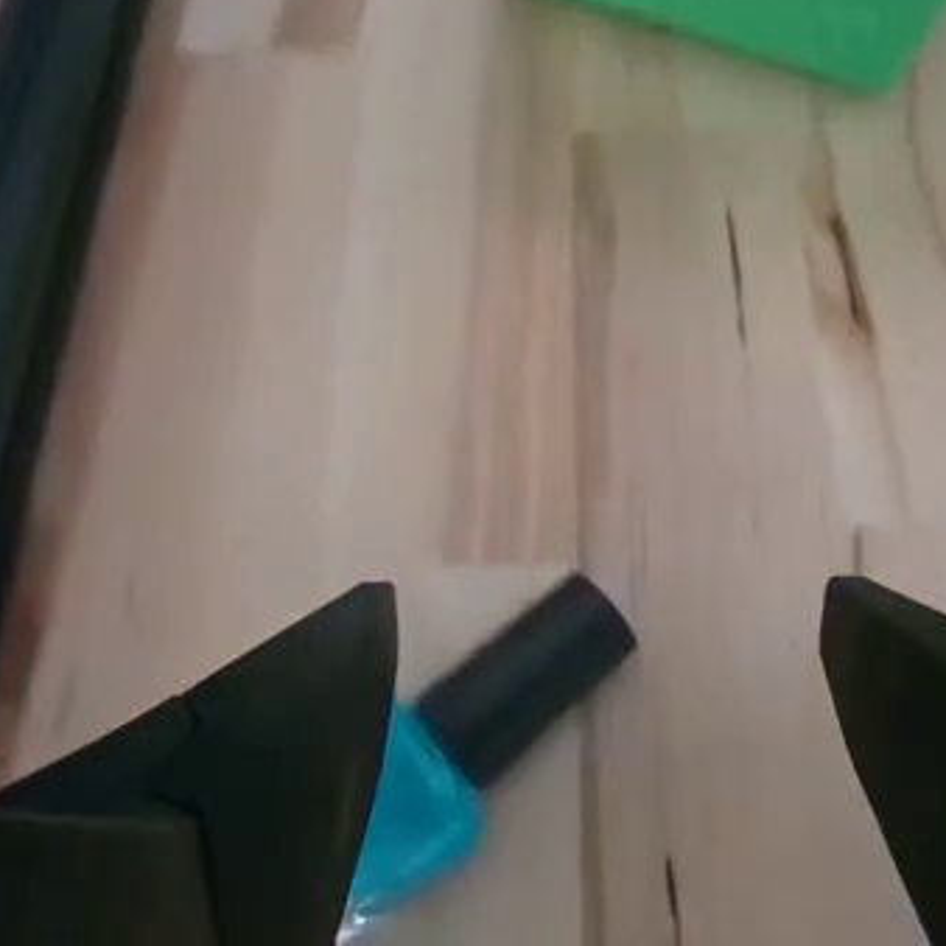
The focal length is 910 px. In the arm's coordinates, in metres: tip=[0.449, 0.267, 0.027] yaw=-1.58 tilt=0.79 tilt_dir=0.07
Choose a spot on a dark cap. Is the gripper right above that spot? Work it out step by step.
Dark cap: pixel (533, 659)
Where the gripper would land: (623, 663)
Error right in the image ~ -0.013 m
Error up in the image ~ 0.000 m
Image right, in the arm's axes = (cos(yaw), sin(yaw)) = (cos(-1.58), sin(-1.58)) = (-0.009, -1.000)
Image up, in the arm's axes = (-sin(yaw), cos(yaw)) = (1.000, -0.009)
Move = error right * image right + error up * image up = -0.013 * (-0.009, -1.000) + 0.000 * (1.000, -0.009) = (0.000, 0.013) m
Target = tip + move = (0.449, 0.267) + (0.000, 0.013) = (0.449, 0.280) m
Length of the move = sqrt(0.000**2 + 0.013**2) = 0.013 m
Lined up (within 0.02 m)? 0.013 < 0.02, so yes
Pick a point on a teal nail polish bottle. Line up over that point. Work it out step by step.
Teal nail polish bottle: pixel (435, 776)
Where the gripper would land: (623, 663)
Error right in the image ~ -0.027 m
Error up in the image ~ -0.017 m
Image right, in the arm's axes = (cos(yaw), sin(yaw)) = (cos(-1.58), sin(-1.58)) = (-0.009, -1.000)
Image up, in the arm's axes = (-sin(yaw), cos(yaw)) = (1.000, -0.009)
Move = error right * image right + error up * image up = -0.027 * (-0.009, -1.000) + (-0.017) * (1.000, -0.009) = (-0.017, 0.027) m
Target = tip + move = (0.449, 0.267) + (-0.017, 0.027) = (0.432, 0.294) m
Length of the move = sqrt((-0.017)**2 + 0.027**2) = 0.032 m
Lined up before moving (within 0.02 m)? 0.032 >= 0.02, so no
